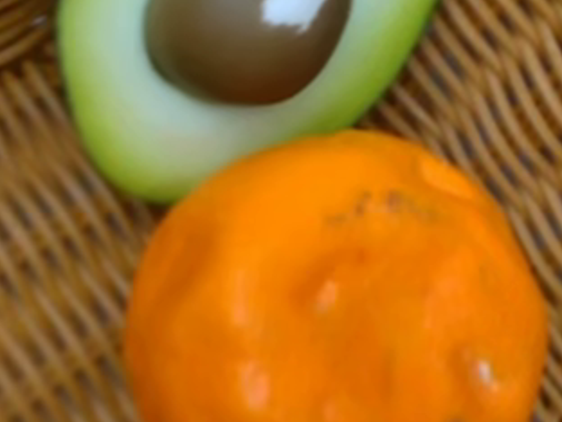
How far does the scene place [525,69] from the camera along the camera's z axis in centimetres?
25.1

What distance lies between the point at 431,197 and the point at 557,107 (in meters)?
0.057

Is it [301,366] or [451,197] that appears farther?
[451,197]

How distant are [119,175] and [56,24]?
32 millimetres

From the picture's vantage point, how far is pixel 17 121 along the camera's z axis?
236 mm

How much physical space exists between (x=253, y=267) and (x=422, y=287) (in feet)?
0.099

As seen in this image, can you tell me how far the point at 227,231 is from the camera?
0.194 m

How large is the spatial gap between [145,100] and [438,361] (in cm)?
7.5

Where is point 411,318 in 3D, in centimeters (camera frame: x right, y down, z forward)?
(2.3, 1.9, 18.8)

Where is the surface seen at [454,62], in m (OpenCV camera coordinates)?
(0.040, -0.034, 0.258)

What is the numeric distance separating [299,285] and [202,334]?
19 mm

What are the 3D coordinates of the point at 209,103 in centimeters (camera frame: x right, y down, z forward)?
(-1.4, -2.1, 21.2)

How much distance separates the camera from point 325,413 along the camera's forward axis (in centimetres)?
17.8

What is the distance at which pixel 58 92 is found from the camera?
0.242 m

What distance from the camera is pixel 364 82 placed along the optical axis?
0.217 meters

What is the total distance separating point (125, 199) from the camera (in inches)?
9.53

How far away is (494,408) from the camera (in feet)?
0.618

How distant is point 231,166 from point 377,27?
0.038m

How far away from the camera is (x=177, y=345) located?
186 mm
